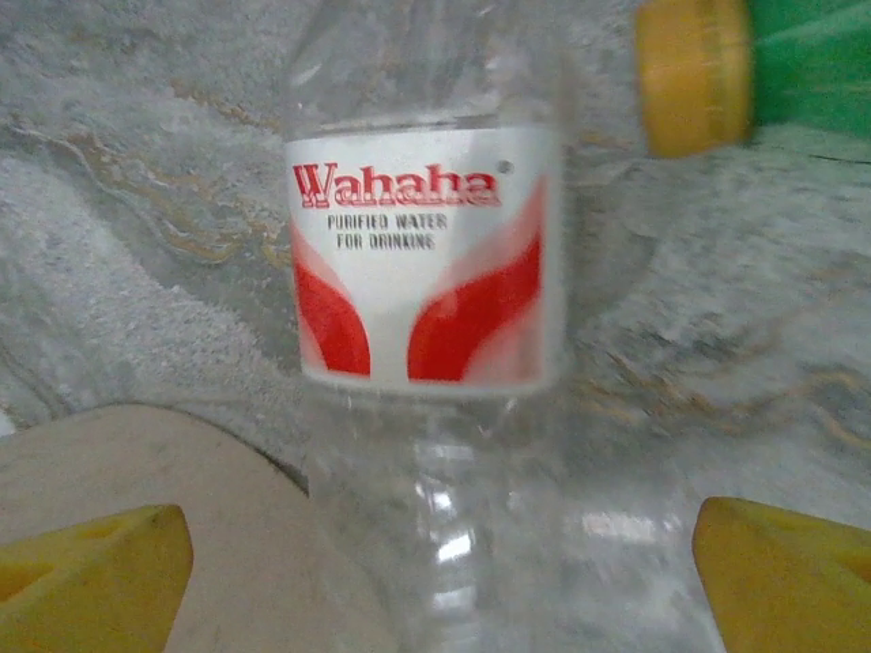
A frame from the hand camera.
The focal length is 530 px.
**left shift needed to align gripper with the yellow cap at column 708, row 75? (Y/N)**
N

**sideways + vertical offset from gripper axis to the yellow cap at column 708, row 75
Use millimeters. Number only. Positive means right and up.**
[45, 72]

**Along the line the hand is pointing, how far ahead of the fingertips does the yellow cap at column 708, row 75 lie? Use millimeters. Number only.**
30

